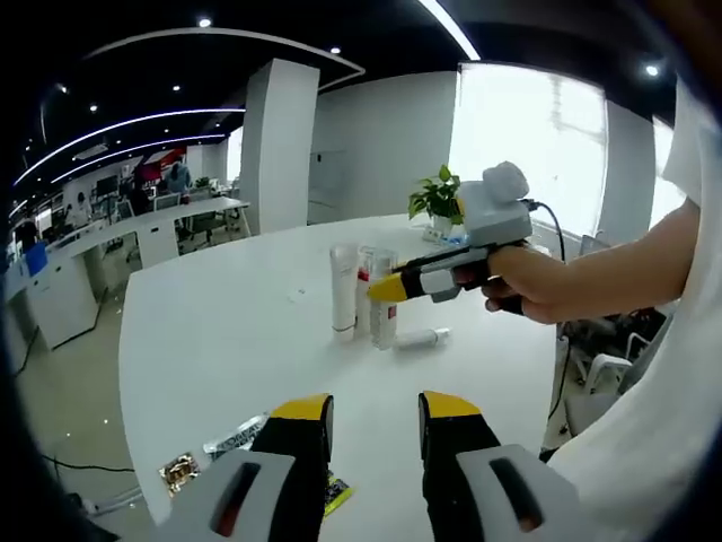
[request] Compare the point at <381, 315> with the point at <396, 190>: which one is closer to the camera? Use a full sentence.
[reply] In the depth comparison of the point at <381, 315> and the point at <396, 190>, the closer one is the point at <381, 315>.
